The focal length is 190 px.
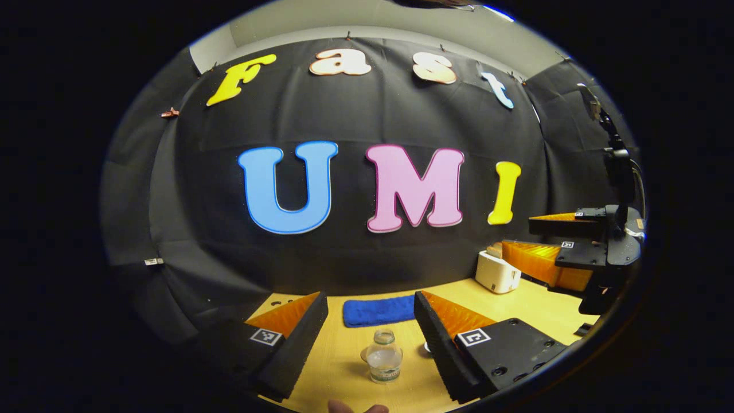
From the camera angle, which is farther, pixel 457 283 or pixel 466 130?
pixel 457 283

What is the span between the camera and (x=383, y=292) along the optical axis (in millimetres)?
670

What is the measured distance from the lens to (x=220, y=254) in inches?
21.26

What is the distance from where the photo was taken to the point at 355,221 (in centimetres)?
58.4

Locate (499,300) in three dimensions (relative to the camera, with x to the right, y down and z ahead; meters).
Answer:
(0.492, 0.396, 0.500)

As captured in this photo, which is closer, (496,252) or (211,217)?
(211,217)

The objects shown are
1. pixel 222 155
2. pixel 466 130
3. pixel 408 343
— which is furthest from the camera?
pixel 466 130

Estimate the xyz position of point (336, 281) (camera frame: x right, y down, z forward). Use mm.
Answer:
(-125, 296, 628)

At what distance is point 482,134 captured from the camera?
0.590 meters

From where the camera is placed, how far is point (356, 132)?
542 mm

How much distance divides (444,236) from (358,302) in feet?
1.374

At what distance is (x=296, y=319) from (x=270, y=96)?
2.425 feet

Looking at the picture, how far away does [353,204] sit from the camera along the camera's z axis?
574 mm

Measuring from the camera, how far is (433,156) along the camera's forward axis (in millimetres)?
585

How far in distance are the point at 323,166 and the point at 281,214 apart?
0.696 ft

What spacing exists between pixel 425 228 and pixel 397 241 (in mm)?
110

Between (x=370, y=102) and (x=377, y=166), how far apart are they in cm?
26.1

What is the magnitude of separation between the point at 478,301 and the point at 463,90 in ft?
3.188

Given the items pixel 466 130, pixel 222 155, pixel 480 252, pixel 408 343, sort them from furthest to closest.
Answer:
pixel 480 252 > pixel 466 130 > pixel 222 155 > pixel 408 343

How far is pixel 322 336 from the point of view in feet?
1.384

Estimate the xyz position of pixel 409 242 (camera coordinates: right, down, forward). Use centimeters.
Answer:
(13.4, 12.9, 62.8)

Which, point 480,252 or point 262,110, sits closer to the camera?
point 262,110

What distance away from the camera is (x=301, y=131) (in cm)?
51.4
